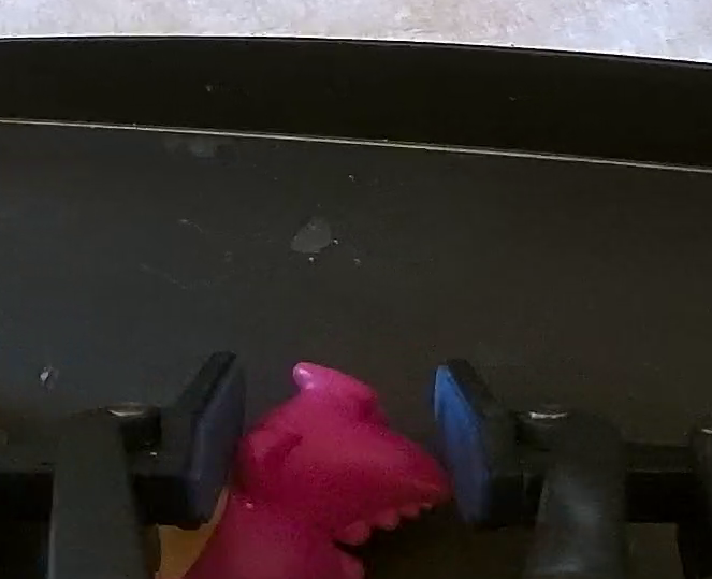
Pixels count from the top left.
In terms of depth, which comes first from the camera: the spot at <618, 390> or the spot at <692, 490>? Checking the spot at <618, 390> against the spot at <692, 490>, the one with less depth is the spot at <692, 490>.
Locate the pink toy and estimate the distance from the camera (cm). <318, 485>, 12 cm
What's the distance to the spot at <557, 332> from the camera position? Round it. From the viewpoint of this photo, the spot at <557, 332> is 16 cm away.
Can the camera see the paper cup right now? No.
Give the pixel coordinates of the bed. I don't see any bed in this image.
